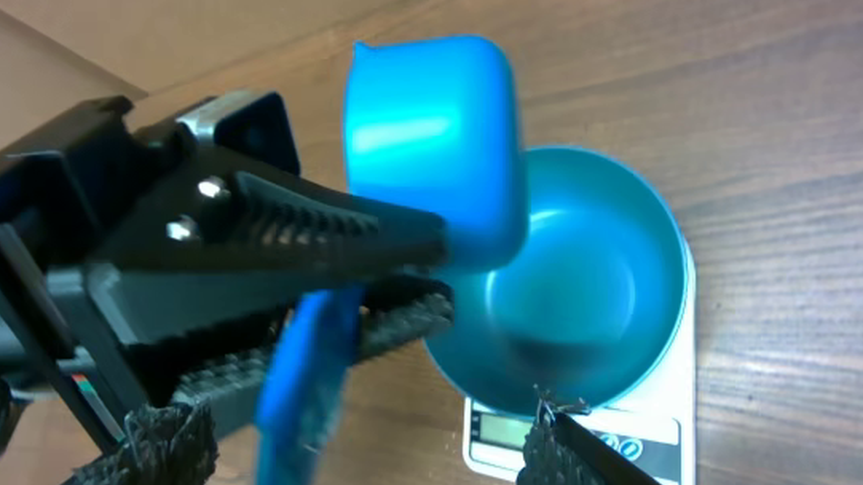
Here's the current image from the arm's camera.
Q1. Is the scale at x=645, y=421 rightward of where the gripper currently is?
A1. yes

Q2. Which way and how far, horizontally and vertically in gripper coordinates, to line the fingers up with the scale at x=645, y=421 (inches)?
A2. The in-plane displacement from the gripper axis to the scale at x=645, y=421 amounts to 6.8 inches to the right and 6.7 inches down.

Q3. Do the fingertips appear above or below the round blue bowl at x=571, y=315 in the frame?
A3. The fingertips appear below the round blue bowl at x=571, y=315 in the frame.

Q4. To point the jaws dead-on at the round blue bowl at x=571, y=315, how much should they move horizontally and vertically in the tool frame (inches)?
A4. To line the gripper up with the round blue bowl at x=571, y=315 in its own frame, it should move 5.3 inches to the right and 4.9 inches down.

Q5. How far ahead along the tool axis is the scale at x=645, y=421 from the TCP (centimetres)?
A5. Roughly 18.2 centimetres.

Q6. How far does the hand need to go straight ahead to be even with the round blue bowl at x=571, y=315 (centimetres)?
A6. 23.4 centimetres forward.

